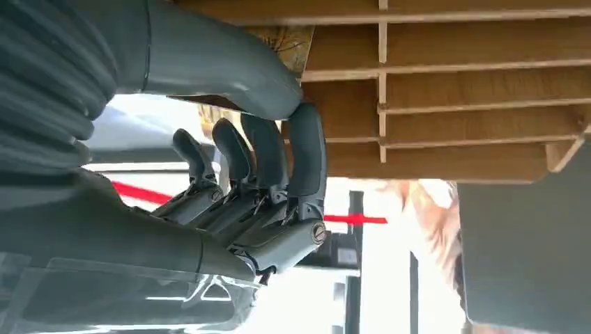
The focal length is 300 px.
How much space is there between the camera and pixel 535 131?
0.161 metres

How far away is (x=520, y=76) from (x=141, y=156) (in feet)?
11.861

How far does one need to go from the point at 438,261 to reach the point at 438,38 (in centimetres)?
74.3

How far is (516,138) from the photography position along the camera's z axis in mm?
162

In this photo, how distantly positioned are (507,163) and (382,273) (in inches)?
121.91

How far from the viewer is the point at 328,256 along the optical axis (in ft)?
3.537

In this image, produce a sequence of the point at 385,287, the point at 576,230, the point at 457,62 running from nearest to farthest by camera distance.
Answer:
the point at 457,62 < the point at 576,230 < the point at 385,287

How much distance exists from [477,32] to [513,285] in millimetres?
193

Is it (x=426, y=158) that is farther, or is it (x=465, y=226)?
(x=465, y=226)

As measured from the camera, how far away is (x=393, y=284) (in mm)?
2943

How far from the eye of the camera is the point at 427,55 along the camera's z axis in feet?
0.464

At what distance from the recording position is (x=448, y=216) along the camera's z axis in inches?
30.26

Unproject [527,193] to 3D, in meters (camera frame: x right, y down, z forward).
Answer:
(0.199, 0.021, 0.257)

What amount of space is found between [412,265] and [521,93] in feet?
10.322

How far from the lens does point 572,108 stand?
0.520 feet

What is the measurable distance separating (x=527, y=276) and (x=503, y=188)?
75 mm

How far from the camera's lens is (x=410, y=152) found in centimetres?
19.9

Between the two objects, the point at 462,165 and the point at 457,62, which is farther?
the point at 462,165

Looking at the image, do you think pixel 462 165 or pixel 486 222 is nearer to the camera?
pixel 462 165

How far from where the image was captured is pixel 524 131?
16.2cm

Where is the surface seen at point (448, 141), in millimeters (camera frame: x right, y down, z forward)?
(88, -16, 173)

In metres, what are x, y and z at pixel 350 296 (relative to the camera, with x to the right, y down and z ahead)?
(0.535, 1.250, 2.958)

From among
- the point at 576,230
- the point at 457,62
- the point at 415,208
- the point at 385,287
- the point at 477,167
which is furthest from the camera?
the point at 385,287
